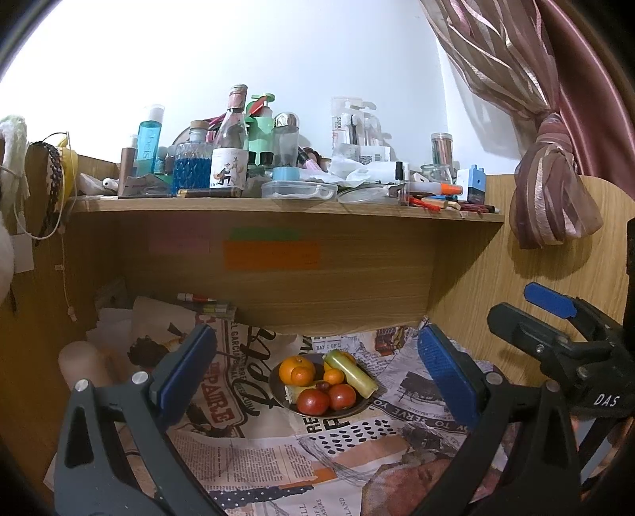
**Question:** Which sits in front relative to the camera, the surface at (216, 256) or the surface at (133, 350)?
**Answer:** The nearer one is the surface at (133, 350).

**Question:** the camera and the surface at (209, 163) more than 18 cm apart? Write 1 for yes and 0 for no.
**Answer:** 1

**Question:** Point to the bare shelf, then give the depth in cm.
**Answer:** This photo doesn't show any bare shelf.

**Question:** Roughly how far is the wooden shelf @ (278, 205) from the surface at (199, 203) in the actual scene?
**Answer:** They're about 9.4 cm apart.

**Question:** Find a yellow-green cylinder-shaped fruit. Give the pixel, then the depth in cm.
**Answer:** (351, 373), 38.1 cm

